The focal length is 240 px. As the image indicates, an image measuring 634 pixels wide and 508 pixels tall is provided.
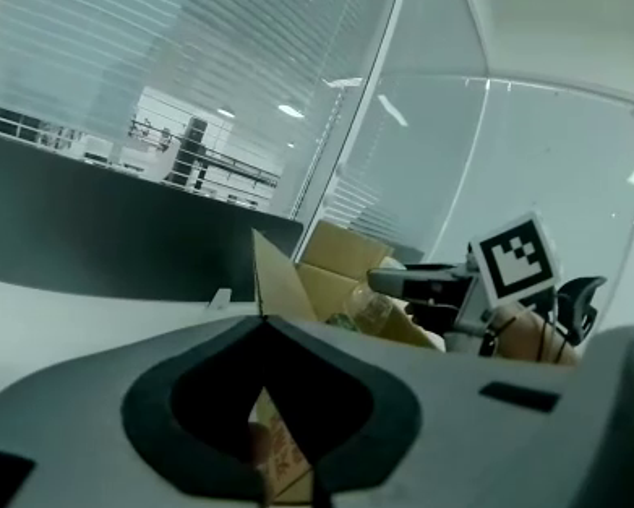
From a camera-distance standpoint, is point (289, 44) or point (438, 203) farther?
point (438, 203)

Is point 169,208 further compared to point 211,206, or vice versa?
point 211,206

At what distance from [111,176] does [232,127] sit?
0.883 feet

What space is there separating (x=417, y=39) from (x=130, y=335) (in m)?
1.207

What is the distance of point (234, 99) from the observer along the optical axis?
409 millimetres

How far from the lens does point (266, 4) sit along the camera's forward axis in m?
0.328

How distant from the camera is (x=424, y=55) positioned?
748 mm

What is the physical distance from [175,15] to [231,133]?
0.262 metres

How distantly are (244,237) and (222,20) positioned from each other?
1.493ft

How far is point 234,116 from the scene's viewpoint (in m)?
0.428

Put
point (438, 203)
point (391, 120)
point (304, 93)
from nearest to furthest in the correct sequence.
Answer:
point (304, 93) < point (391, 120) < point (438, 203)

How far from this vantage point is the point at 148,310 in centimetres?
40.8

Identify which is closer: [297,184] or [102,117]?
[102,117]

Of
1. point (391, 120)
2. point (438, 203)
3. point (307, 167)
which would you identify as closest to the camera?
point (307, 167)

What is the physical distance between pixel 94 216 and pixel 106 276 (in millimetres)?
119

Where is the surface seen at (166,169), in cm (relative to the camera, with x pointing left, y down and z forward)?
(29.1, -15.6, 39.4)

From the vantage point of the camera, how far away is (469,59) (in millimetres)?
1046

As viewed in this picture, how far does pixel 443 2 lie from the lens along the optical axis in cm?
69.9

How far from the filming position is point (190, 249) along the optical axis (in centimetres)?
43.0

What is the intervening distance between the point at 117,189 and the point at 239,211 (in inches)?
9.21

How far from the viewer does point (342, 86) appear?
22.22 inches

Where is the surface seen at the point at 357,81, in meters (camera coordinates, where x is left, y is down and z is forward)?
(-0.136, -0.468, 0.582)

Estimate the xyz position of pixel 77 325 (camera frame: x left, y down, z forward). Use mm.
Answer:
(362, 141, 278)
